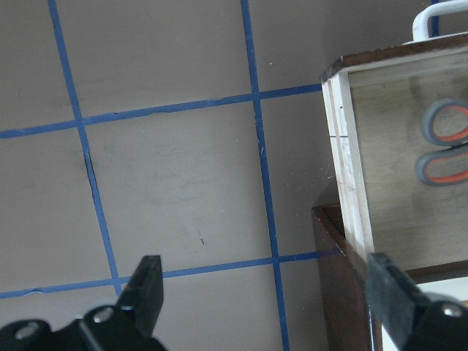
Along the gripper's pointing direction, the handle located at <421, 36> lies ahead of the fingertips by 17.4 cm.
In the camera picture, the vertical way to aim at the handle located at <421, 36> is up.
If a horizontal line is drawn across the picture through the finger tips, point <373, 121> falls above it.
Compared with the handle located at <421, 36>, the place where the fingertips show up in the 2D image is lower.
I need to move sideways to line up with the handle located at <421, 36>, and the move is 14.5 cm to the right.
